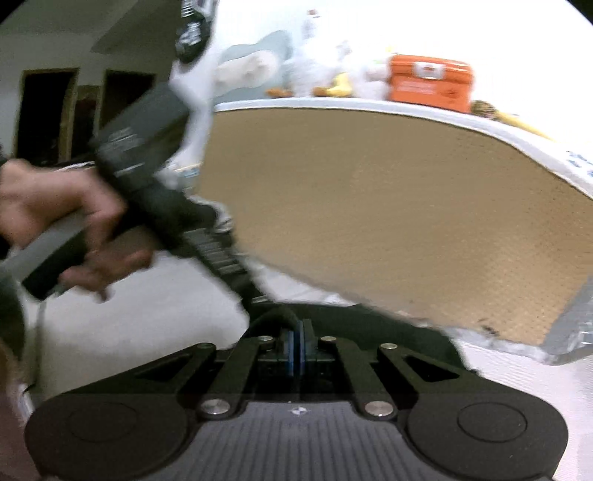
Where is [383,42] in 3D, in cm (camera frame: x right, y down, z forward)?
(23.7, -57.1, 54.2)

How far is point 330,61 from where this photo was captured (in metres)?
0.586

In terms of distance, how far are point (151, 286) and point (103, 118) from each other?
8.889 feet

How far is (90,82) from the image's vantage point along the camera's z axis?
1.864 m

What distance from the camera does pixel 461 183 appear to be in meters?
0.449

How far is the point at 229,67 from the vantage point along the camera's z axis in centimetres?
70.9

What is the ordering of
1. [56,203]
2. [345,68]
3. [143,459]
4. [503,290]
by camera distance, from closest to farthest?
[143,459], [56,203], [503,290], [345,68]

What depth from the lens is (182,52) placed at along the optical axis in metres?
0.717

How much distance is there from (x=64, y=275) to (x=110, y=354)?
0.815 ft

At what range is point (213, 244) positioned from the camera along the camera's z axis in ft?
0.523

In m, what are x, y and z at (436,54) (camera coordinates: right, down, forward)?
(0.361, -0.517, 0.489)

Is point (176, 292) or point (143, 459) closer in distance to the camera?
point (143, 459)

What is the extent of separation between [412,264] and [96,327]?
1.939 ft

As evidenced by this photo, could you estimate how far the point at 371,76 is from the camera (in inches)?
20.93

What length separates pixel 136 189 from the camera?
142 millimetres

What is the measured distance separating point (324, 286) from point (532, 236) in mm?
460

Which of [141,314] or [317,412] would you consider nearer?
[317,412]

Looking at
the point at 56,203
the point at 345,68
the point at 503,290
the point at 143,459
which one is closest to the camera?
the point at 143,459

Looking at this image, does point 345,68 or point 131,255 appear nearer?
point 131,255

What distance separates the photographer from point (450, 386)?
5.9 cm

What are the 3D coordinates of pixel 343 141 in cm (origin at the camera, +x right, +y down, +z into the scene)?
(10.8, -25.5, 56.3)

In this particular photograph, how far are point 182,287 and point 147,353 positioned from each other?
0.677ft
